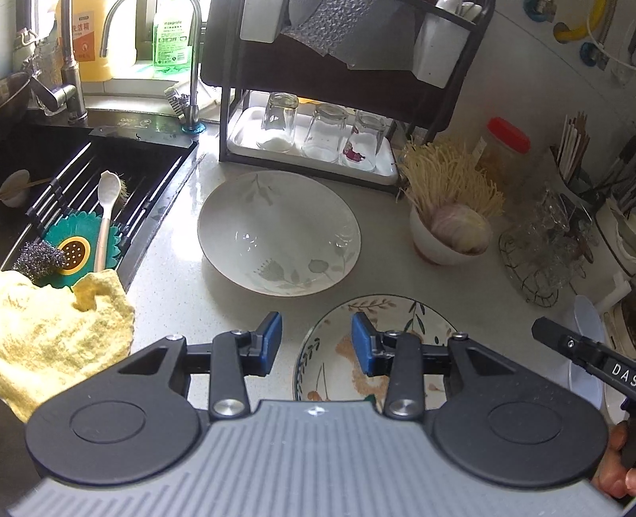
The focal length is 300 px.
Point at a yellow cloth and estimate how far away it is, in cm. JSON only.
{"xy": [74, 343], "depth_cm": 20.8}
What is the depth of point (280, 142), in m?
0.468
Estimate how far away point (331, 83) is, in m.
0.379
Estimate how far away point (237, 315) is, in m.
0.287
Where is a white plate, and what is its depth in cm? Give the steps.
Position in the image: (274, 232)
Opposite edges: (198, 220), (360, 246)
Apparent span = sqrt((360 - 198)^2 + (246 - 220)^2) = 164 px
True span ≈ 18.2 cm
Distance = focal length * true span / apparent span = 300 * 18.2 / 164 = 33.3 cm
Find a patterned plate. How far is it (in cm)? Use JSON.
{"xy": [328, 368], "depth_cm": 25.8}
